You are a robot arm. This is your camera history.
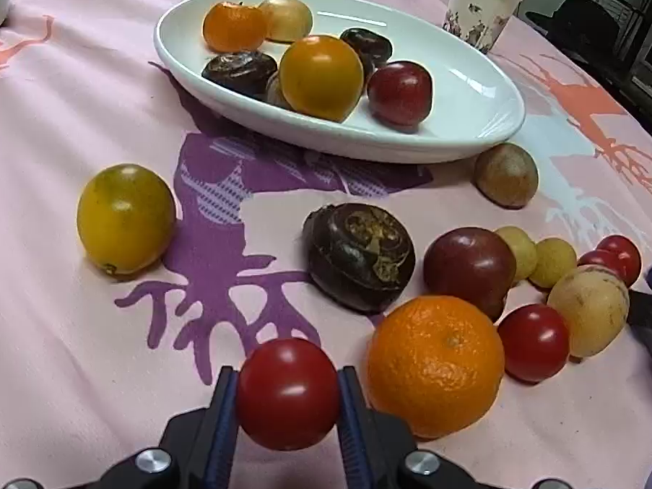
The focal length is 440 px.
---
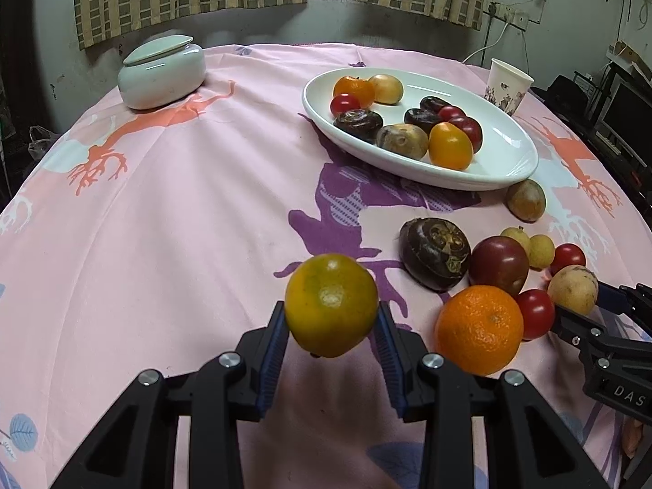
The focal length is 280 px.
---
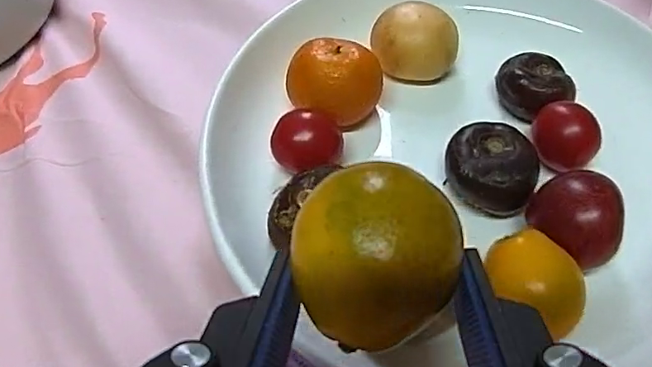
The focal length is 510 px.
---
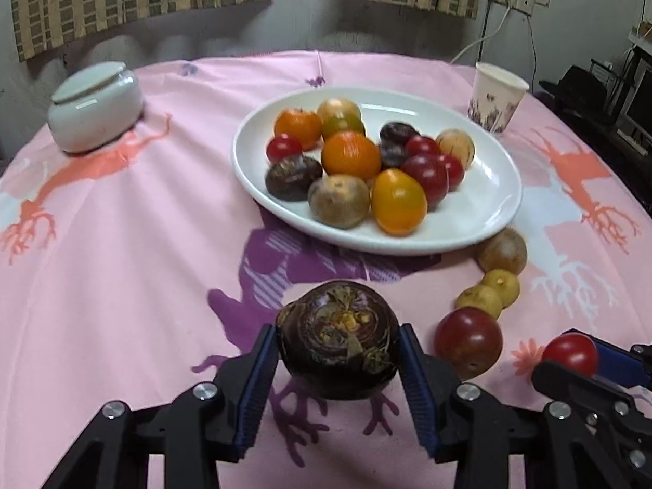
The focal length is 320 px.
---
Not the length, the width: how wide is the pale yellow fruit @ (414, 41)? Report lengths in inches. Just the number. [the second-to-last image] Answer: 1.8
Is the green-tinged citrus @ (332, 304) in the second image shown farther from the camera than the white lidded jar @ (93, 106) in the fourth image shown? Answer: No
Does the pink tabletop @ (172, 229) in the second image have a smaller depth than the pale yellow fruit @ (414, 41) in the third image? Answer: Yes
